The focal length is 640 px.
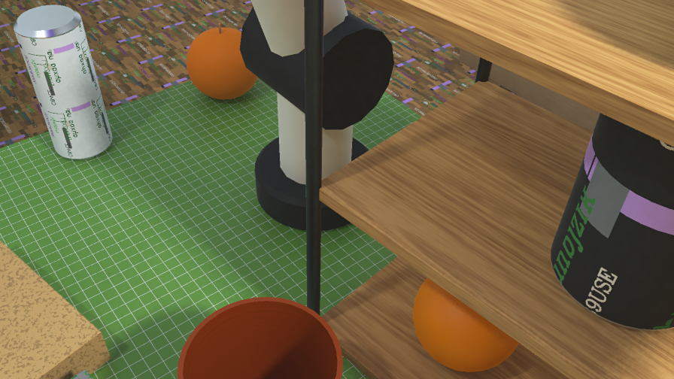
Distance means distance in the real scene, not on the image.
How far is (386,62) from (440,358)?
0.699 feet

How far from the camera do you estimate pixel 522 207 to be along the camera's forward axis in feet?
1.193

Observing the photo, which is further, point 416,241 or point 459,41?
point 416,241

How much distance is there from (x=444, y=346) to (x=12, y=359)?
27.3cm

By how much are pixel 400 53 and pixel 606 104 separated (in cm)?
199.8

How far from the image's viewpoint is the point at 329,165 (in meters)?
0.521

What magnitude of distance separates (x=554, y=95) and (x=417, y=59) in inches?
18.77

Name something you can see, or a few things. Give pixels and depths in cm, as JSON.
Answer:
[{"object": "can", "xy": [64, 80], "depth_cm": 54.2}]

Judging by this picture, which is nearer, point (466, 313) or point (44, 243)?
point (466, 313)

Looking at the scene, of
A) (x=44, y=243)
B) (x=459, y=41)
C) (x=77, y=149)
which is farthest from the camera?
(x=77, y=149)

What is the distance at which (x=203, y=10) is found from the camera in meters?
2.354

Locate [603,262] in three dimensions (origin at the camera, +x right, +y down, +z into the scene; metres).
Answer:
(0.119, 0.033, 0.285)

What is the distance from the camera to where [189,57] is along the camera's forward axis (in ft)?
2.128

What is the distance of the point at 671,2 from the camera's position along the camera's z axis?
0.860ft

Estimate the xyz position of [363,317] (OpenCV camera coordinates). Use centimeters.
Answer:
(1.9, 9.3, 46.7)

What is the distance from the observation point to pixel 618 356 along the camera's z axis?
29.2cm

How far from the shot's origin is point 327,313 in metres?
0.468

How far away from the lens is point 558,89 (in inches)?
8.86
